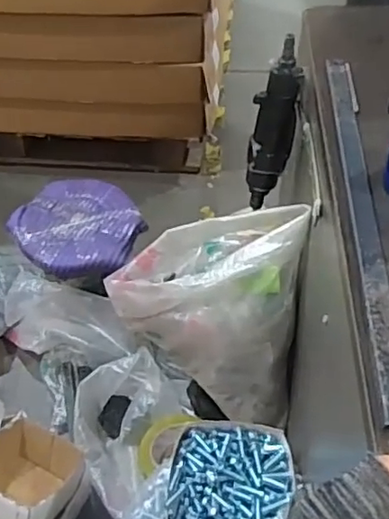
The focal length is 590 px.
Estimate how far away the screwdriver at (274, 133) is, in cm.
74.0
